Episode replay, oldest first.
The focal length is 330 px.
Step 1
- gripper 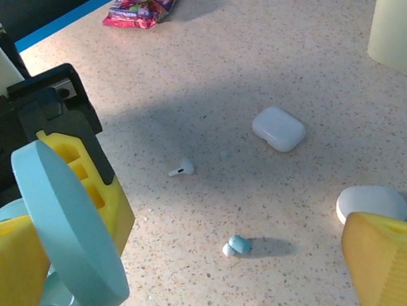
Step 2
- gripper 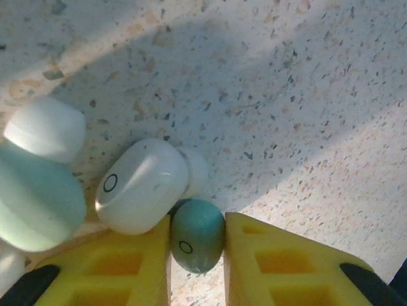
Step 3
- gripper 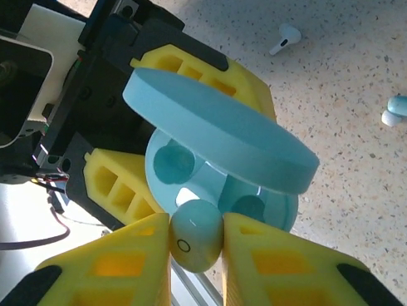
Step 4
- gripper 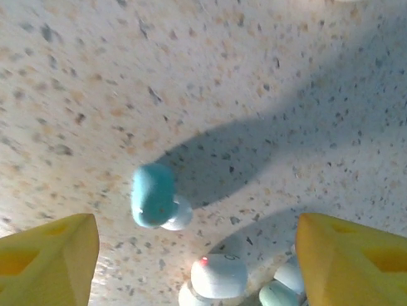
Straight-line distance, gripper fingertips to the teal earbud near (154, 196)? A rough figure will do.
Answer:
0.02 m
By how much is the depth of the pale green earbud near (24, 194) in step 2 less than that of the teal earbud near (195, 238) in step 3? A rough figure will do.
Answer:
0.03 m
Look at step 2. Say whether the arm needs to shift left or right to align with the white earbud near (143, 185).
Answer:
Left
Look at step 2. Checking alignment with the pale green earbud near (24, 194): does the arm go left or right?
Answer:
Left
